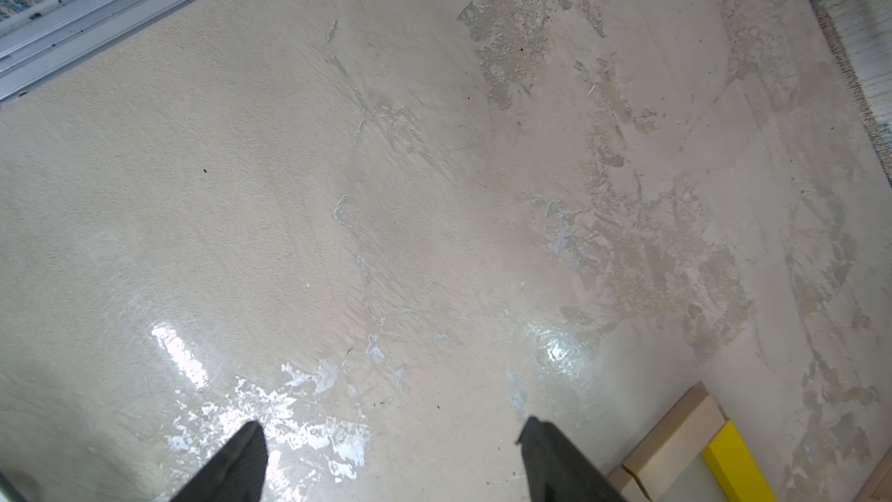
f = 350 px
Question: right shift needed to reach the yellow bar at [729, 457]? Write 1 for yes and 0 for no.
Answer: 1

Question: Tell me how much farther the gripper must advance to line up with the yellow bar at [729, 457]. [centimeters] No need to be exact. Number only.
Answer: 12

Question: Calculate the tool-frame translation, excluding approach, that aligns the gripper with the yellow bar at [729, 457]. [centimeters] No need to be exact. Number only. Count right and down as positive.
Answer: [26, 19]

